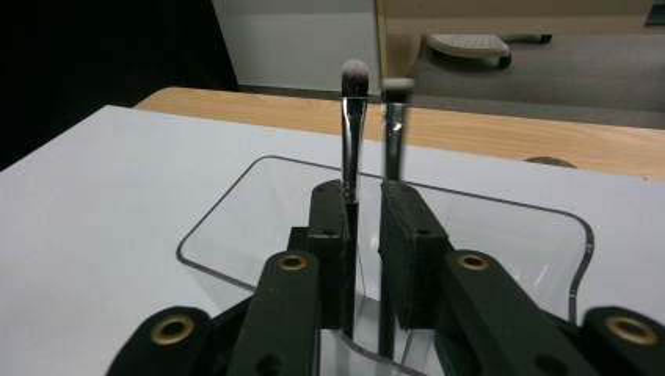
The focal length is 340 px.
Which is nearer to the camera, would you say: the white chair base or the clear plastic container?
clear plastic container
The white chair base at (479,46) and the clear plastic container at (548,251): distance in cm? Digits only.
170.5
